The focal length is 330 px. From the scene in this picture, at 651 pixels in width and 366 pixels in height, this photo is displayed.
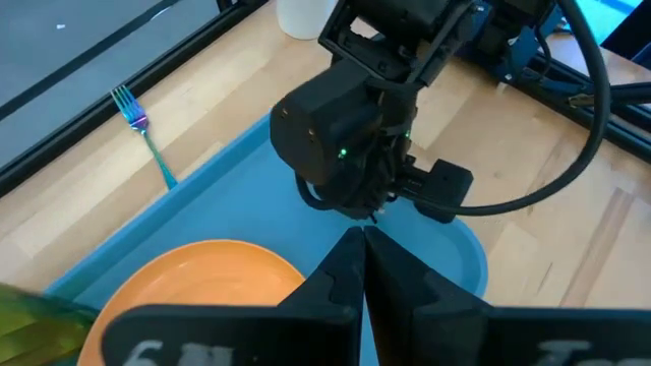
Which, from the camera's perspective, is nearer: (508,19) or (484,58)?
(508,19)

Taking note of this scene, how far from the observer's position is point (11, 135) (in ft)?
4.85

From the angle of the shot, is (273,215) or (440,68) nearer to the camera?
(440,68)

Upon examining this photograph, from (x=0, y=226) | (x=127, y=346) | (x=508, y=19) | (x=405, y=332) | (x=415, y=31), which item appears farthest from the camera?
(x=508, y=19)

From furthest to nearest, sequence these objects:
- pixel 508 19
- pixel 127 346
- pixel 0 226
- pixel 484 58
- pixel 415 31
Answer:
1. pixel 484 58
2. pixel 508 19
3. pixel 0 226
4. pixel 415 31
5. pixel 127 346

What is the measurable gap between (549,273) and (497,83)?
304mm

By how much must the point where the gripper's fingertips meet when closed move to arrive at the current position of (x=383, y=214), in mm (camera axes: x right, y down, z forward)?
(63, 17, 321)

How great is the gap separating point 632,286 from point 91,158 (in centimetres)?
72.5

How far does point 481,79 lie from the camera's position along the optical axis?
21.13 inches

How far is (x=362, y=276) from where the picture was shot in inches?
3.04

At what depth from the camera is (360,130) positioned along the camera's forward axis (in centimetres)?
23.2

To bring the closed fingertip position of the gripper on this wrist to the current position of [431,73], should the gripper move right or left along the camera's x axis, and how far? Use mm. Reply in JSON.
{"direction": "right", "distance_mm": 59}

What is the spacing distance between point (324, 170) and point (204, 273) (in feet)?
0.75

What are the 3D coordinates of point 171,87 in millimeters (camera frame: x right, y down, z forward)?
(-242, -153, 505)

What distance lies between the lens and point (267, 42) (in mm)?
551

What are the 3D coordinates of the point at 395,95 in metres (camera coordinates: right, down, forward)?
(0.048, -0.066, 0.238)

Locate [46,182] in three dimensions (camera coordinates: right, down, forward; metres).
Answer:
(-0.374, -0.006, 0.432)

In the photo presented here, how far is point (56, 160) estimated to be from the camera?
44.7 centimetres

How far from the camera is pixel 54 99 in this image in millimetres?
1573

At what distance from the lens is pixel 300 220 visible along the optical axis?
16.58 inches

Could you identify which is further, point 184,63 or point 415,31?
point 184,63

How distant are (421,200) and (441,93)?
11.20 inches

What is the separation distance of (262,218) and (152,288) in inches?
5.70

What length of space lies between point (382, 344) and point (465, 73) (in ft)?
1.82

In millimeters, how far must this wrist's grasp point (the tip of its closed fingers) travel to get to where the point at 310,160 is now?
127

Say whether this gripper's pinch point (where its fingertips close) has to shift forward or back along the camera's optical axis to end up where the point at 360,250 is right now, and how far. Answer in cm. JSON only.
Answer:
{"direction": "back", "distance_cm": 2.4}

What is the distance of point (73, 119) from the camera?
45.4 cm
